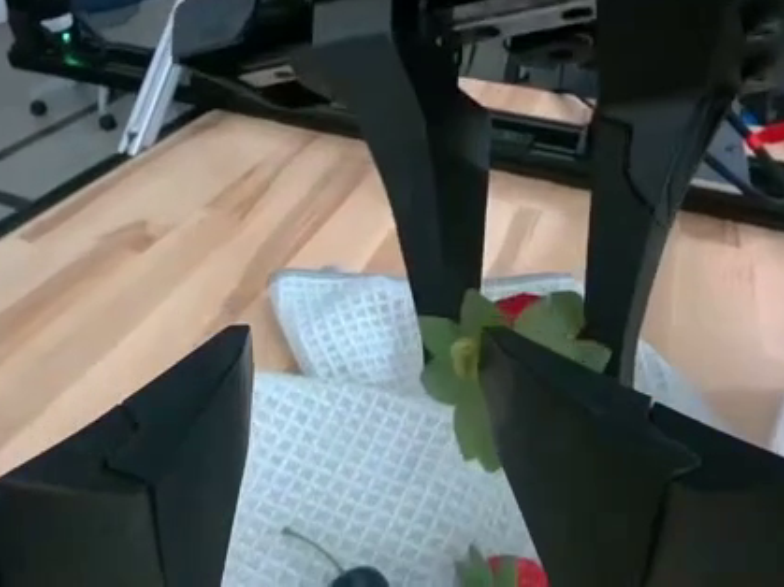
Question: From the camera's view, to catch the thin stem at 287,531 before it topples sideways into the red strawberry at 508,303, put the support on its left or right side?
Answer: right

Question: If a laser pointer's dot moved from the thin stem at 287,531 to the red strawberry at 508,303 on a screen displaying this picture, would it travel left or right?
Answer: right

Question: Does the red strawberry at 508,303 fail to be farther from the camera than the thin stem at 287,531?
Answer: yes

